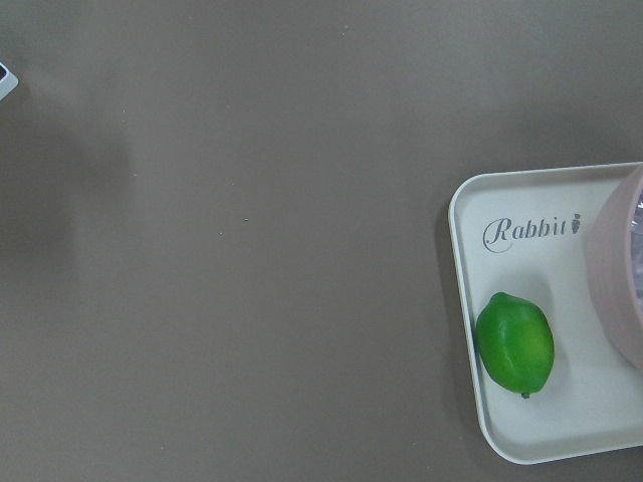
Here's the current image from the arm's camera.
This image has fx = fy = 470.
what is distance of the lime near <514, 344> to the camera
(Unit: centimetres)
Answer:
Roughly 31.8 centimetres
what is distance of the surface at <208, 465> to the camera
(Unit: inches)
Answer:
Roughly 12.9 inches
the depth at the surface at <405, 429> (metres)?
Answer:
Roughly 0.345 metres
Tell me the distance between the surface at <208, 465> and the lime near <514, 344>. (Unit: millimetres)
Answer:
Roughly 228 millimetres
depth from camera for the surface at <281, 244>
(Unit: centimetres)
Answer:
Roughly 35.6 centimetres
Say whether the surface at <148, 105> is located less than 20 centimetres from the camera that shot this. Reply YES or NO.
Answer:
NO
